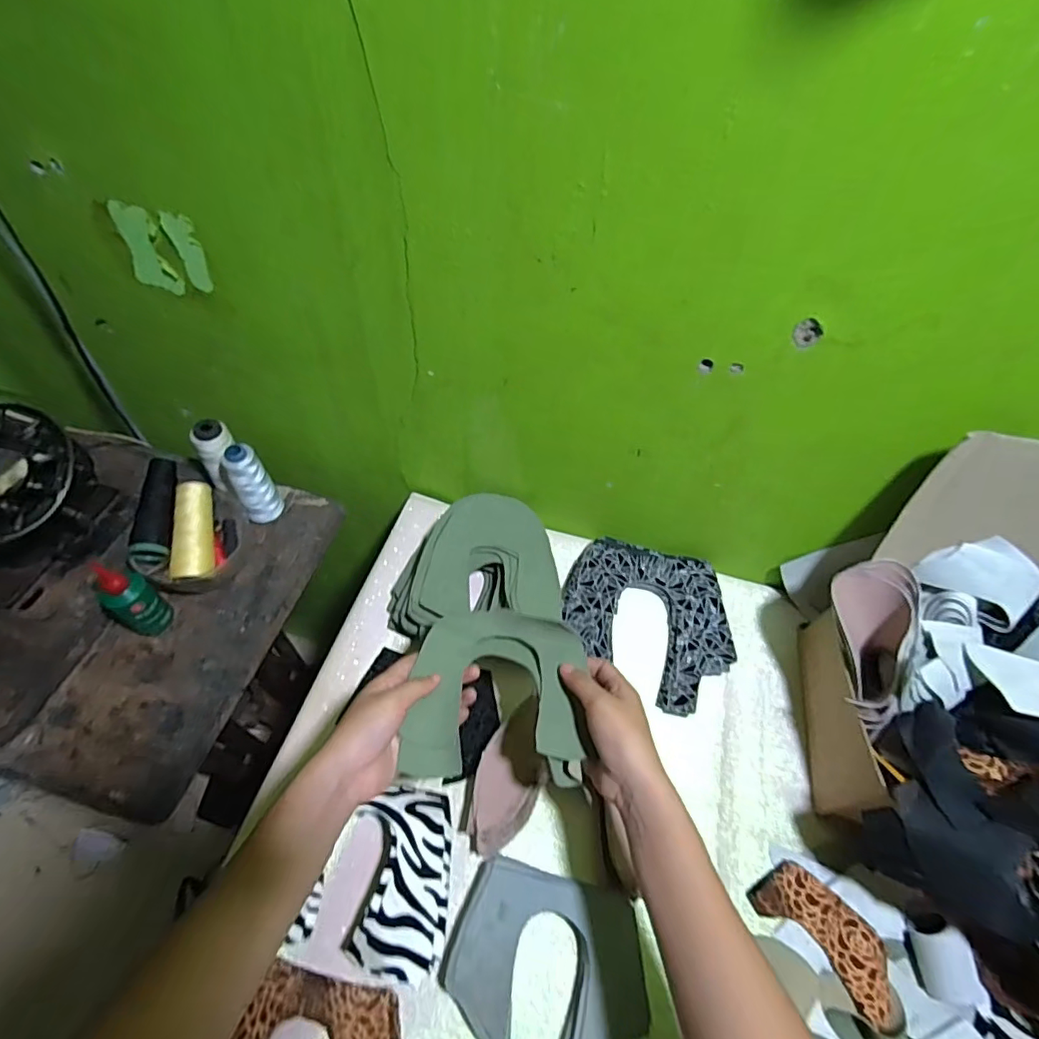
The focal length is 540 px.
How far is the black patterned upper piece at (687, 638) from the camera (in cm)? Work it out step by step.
Edges: (577, 557), (729, 671)
Physical size ~ 21.9 cm
Apparent size = sqrt((729 - 577)**2 + (671 - 557)**2) = 190 px
Distance = focal length * physical size / apparent size = 540 * 21.9 / 190 = 62.2 cm
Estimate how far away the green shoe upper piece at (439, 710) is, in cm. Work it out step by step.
Edges: (399, 732), (581, 732)
Physical size ~ 15.3 cm
Apparent size = 581 - 399 = 182 px
Distance = focal length * physical size / apparent size = 540 * 15.3 / 182 = 45.4 cm
